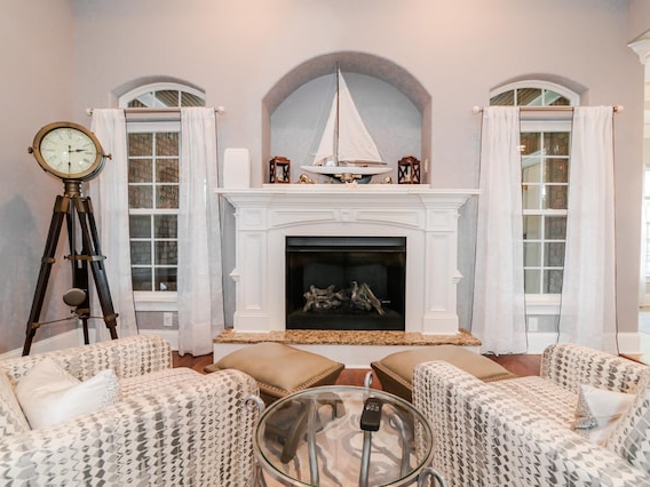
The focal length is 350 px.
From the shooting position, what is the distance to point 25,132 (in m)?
2.80

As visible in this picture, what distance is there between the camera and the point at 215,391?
3.77ft

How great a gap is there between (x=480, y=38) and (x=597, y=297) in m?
2.45

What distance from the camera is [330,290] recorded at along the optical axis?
124 inches

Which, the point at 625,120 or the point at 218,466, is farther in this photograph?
the point at 625,120

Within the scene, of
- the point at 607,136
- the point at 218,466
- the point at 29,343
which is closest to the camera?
the point at 218,466

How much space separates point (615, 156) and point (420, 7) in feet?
7.04

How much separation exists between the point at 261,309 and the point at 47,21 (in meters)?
3.00

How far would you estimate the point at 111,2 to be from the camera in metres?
3.19

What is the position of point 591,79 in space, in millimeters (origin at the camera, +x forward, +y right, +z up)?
(3026, 2349, 1449)

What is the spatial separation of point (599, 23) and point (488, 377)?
333cm

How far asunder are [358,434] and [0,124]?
3202 millimetres

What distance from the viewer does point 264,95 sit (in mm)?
3123

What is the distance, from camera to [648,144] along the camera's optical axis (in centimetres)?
509

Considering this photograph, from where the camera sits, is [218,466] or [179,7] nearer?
[218,466]

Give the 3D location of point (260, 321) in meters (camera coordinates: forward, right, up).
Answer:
(2.97, -0.54, -0.66)

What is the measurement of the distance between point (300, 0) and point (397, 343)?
303 cm

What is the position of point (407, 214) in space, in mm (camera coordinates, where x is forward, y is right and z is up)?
(2914, 697, 244)

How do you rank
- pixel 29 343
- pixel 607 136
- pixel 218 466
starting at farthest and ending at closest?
pixel 607 136, pixel 29 343, pixel 218 466

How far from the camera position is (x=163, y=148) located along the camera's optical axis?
3393 mm

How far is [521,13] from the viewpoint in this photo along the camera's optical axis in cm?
301

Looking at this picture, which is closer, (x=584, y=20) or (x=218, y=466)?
(x=218, y=466)

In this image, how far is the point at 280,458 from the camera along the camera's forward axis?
3.38 feet
